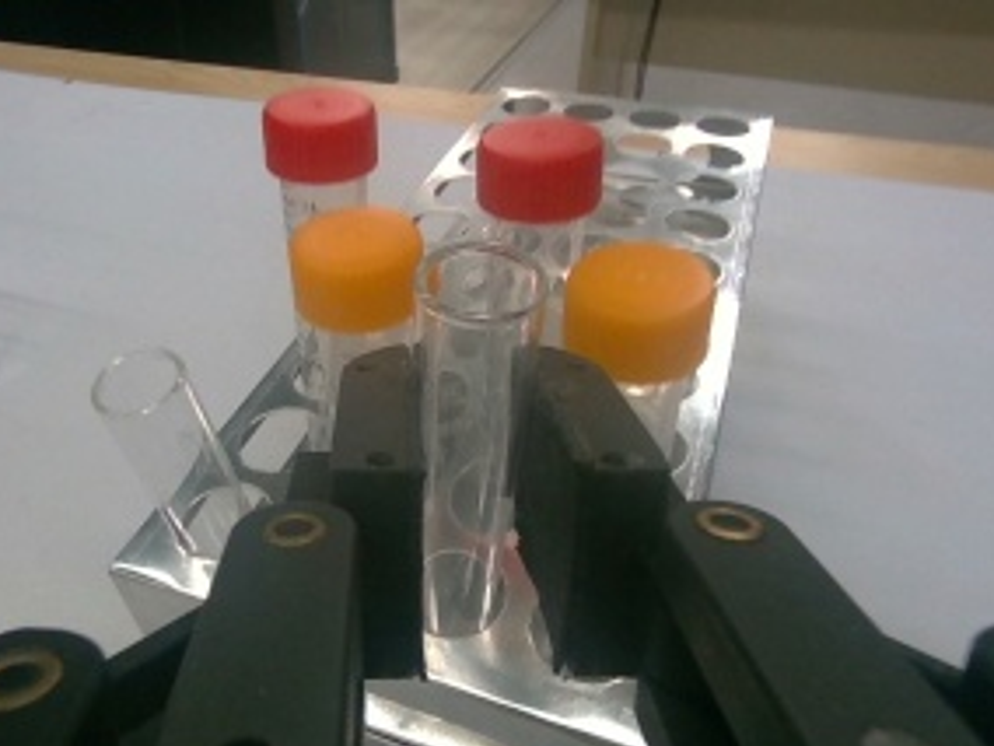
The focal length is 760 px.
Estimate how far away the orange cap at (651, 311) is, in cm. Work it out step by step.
Real size ≈ 2.0 cm
Edges: (565, 311), (712, 311)
Apparent size = 712 - 565 = 147 px
Distance from the camera = focal length * real size / apparent size = 760 * 2.0 / 147 = 10.3 cm
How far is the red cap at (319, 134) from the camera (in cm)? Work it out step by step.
Real size ≈ 2.0 cm
Edges: (264, 134), (376, 134)
Apparent size = 376 - 264 = 112 px
Distance from the camera = focal length * real size / apparent size = 760 * 2.0 / 112 = 13.6 cm
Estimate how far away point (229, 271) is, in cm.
34.5
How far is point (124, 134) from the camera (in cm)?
45.7
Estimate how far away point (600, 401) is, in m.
0.091
